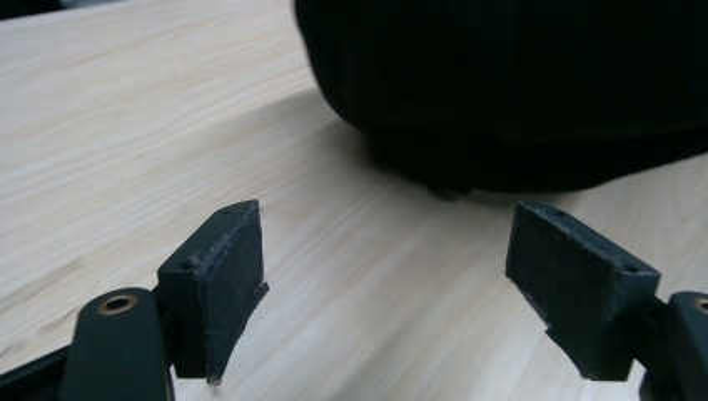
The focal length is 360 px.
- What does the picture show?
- Two dark gripper fingers are open above a pale wood-grain surface, with a large, rounded black object beyond them.
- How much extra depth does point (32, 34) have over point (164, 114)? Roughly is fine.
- 0.06 m
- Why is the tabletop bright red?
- It isn't; it's pale wood-grain.
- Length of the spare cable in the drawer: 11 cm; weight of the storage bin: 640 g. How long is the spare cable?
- The spare cable is 11 cm long.
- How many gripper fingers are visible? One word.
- Two
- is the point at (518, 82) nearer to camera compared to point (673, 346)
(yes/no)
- No
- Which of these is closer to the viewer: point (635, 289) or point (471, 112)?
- Point (635, 289)
